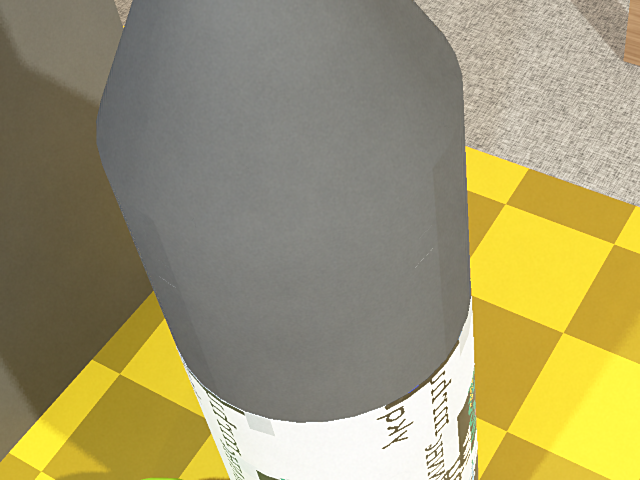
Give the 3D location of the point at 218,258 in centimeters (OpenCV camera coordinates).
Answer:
(-2.2, 0.4, 25.0)

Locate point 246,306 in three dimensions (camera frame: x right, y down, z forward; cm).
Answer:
(-1.7, 1.5, 26.3)

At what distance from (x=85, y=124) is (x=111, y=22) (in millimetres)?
41

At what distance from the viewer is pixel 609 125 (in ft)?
5.542

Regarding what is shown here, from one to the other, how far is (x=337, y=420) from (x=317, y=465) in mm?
26

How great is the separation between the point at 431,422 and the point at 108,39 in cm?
20.8

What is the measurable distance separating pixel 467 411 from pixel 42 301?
0.201m

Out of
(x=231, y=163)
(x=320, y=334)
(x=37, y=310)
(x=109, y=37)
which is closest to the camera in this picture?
(x=231, y=163)

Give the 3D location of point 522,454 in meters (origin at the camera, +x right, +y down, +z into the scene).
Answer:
(0.082, 0.087, 0.459)

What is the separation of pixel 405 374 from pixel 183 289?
66 mm

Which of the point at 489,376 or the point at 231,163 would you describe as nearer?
the point at 231,163

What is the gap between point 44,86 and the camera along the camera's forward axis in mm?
421

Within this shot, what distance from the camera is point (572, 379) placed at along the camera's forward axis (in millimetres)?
477

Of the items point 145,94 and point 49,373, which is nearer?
point 145,94

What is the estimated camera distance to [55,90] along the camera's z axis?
42.6 centimetres

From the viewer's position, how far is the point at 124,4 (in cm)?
201.4

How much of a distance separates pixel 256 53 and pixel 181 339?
101 mm

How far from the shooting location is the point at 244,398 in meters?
0.301

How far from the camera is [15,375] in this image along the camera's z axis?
47.3cm

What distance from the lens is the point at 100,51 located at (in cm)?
43.9

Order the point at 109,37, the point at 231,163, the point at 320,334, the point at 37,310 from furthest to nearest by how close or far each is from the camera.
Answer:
the point at 37,310 → the point at 109,37 → the point at 320,334 → the point at 231,163

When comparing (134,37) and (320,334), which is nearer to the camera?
(134,37)

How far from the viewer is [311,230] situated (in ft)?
0.792
